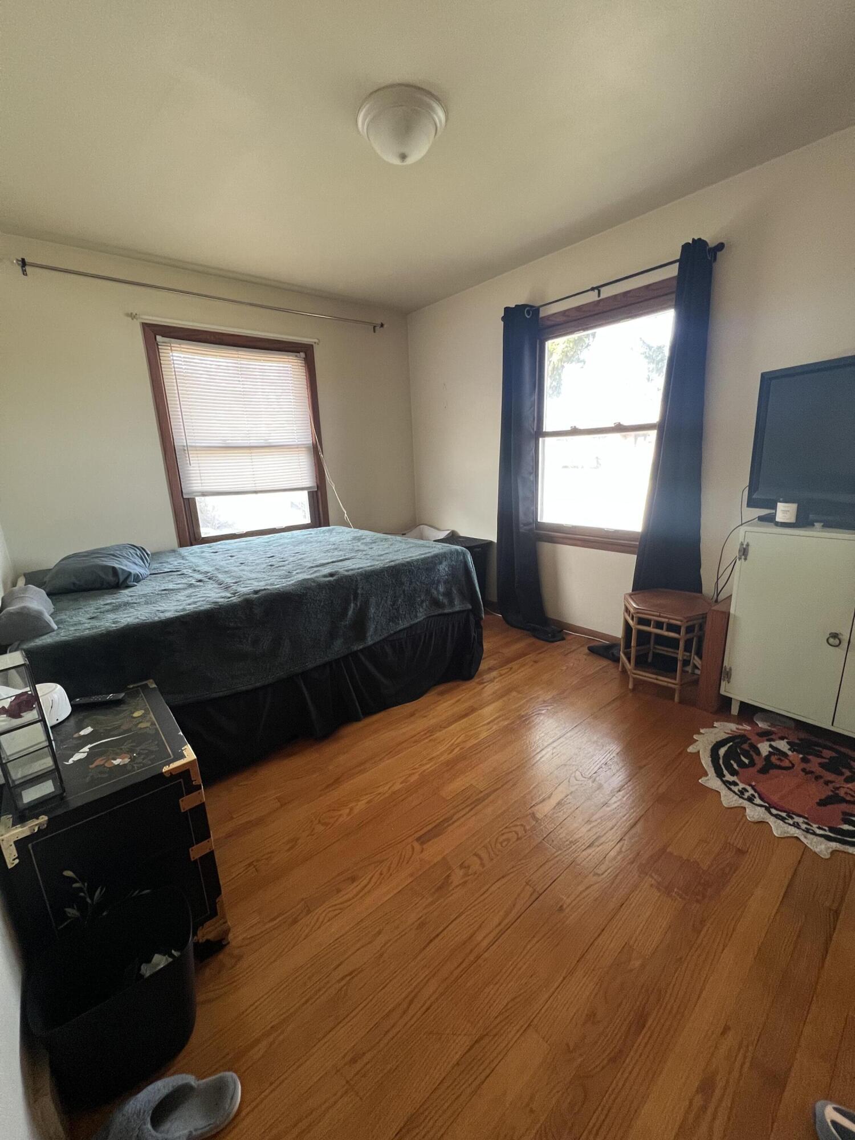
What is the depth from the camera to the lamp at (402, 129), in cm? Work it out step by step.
Edge pixels: (356, 122), (446, 122)
Actual size across the line of sight: about 32.1 cm
Size in pixels = 446 - 356 = 90 px
Focal length: about 430 px
Depth = focal length * actual size / size in pixels = 430 * 32.1 / 90 = 153.4 cm
